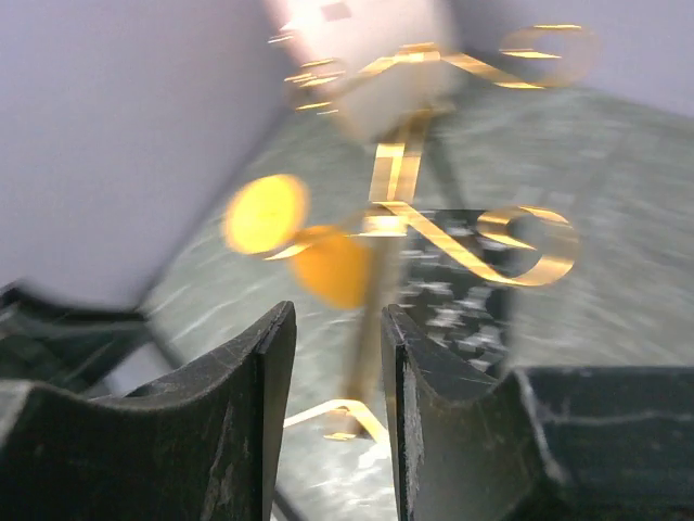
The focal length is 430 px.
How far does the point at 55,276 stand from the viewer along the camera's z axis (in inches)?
26.96

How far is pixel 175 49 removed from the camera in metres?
0.641

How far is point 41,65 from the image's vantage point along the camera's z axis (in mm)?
536

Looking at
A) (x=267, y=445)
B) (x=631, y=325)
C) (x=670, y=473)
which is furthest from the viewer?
(x=631, y=325)

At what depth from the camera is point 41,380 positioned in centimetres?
35.9

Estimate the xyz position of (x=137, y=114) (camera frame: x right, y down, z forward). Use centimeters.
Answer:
(-33.4, -21.9, 64.8)

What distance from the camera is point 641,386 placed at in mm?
34

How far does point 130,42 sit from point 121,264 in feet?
1.213

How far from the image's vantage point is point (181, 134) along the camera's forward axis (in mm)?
715

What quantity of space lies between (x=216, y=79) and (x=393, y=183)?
52.0 cm

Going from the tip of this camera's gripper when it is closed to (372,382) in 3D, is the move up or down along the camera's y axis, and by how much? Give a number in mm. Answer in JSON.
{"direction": "down", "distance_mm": 69}

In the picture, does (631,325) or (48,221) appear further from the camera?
(48,221)

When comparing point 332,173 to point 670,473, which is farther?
point 332,173

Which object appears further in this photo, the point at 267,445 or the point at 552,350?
the point at 552,350

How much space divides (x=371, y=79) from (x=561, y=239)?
311mm

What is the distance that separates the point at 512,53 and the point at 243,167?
51.0 cm

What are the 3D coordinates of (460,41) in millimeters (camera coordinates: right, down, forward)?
(176, -360, 707)

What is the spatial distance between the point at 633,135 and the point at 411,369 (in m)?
0.608

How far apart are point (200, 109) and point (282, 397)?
27.59 inches

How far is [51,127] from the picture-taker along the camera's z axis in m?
0.578

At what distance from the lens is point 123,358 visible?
1.313ft

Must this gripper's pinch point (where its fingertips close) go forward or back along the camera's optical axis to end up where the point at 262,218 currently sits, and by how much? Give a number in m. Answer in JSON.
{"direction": "forward", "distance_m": 0.220}

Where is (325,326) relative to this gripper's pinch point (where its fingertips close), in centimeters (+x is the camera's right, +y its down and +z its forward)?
(-4.0, 8.4, 47.9)

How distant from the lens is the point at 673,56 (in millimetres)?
479

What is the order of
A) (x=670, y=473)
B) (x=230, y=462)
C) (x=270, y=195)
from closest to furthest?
(x=670, y=473), (x=230, y=462), (x=270, y=195)

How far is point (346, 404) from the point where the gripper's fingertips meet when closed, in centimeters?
16.1

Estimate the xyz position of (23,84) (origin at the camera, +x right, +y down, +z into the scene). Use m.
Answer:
(-0.420, -0.219, 0.534)
